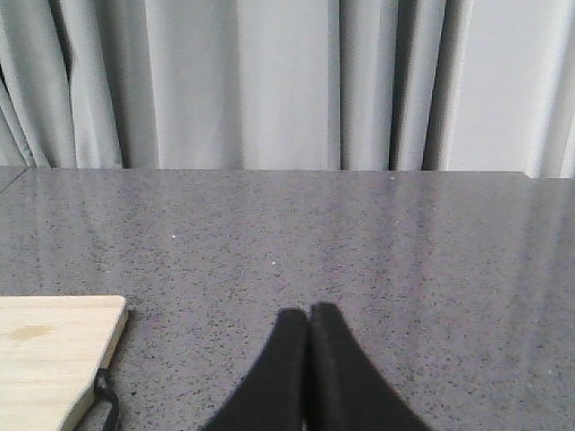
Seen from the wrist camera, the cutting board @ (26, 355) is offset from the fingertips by 0.195 meters left.
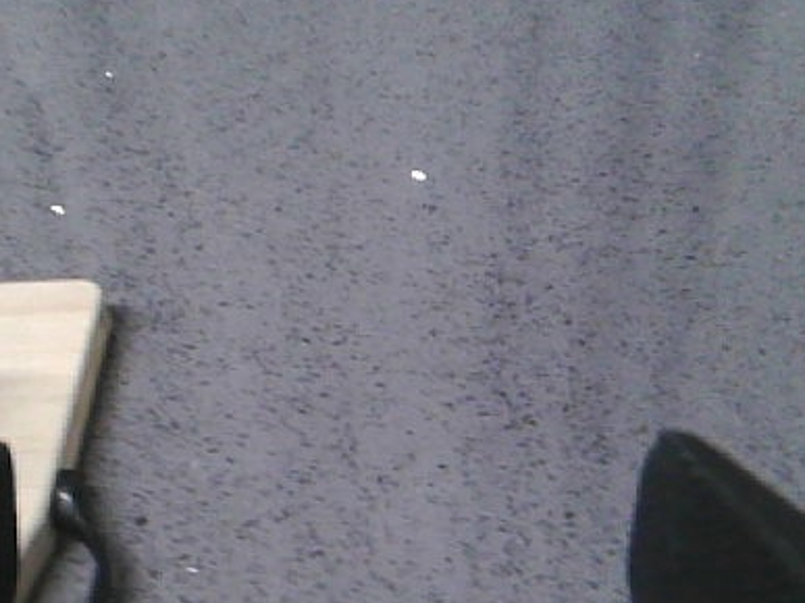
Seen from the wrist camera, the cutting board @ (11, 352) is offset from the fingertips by 0.107 meters left.
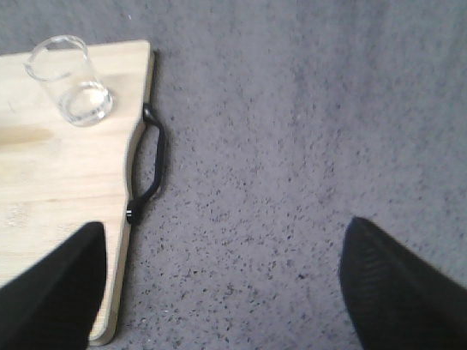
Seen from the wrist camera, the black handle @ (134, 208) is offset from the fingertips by 0.069 meters left.
